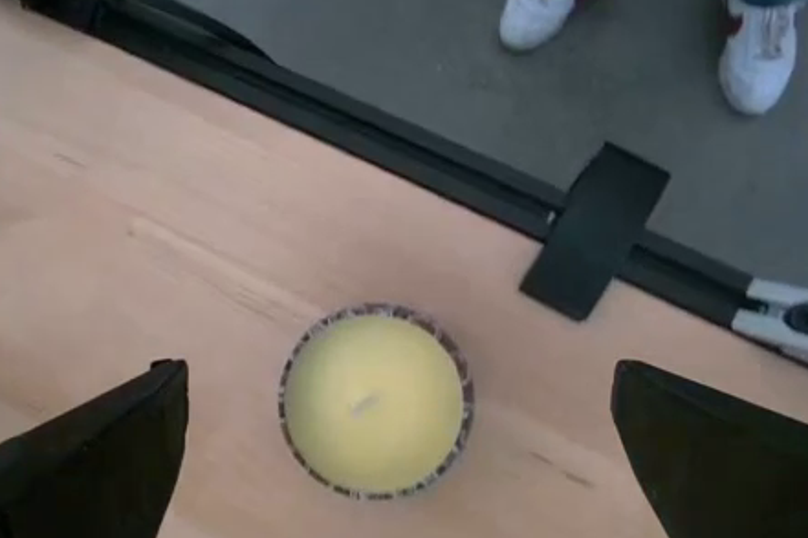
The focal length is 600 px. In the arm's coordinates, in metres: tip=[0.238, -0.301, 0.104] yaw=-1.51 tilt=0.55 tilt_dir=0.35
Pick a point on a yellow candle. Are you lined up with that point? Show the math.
Yellow candle: at (376, 387)
Spot straight below the gripper: (431, 394)
Offset right in the image ≈ -0.018 m
Offset up in the image ≈ 0.002 m
Image right, in the arm's axes = (cos(yaw), sin(yaw)) = (cos(-1.51), sin(-1.51)) = (0.061, -0.998)
Image up, in the arm's axes = (-sin(yaw), cos(yaw)) = (0.998, 0.061)
Move = offset right × image right + offset up × image up = -0.018 × (0.061, -0.998) + 0.002 × (0.998, 0.061) = (0.001, 0.018) m
Target = tip + move = (0.238, -0.301) + (0.001, 0.018) = (0.239, -0.283) m
Distance to move = √(0.001² + 0.018²) = 0.018 m
Lined up (within 0.02 m)? 0.018 < 0.02, so yes
